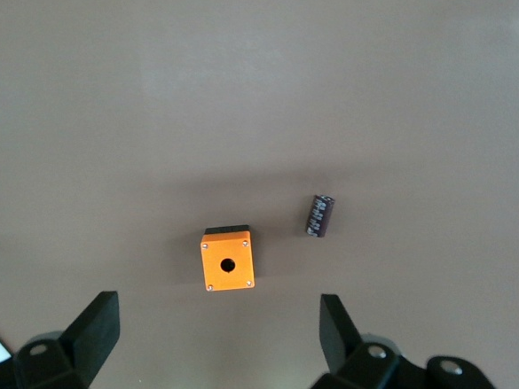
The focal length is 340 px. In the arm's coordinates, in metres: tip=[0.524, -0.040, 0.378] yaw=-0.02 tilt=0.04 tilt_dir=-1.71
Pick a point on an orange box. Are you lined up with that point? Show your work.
Orange box: at (226, 245)
Going straight down, the gripper lands at: (237, 177)
Offset right in the image ≈ -0.015 m
Offset up in the image ≈ -0.089 m
Image right, in the arm's axes = (cos(yaw), sin(yaw)) = (cos(-0.02), sin(-0.02)) = (1.000, -0.020)
Image up, in the arm's axes = (-sin(yaw), cos(yaw)) = (0.020, 1.000)
Move = offset right * image right + offset up * image up = -0.015 * (1.000, -0.020) + (-0.089) * (0.020, 1.000) = (-0.017, -0.089) m
Goal = tip + move = (0.524, -0.040) + (-0.017, -0.089) = (0.507, -0.129) m
Length of the move = sqrt((-0.017)^2 + (-0.089)^2) = 0.091 m
Lined up (within 0.02 m)? 0.091 >= 0.02, so no
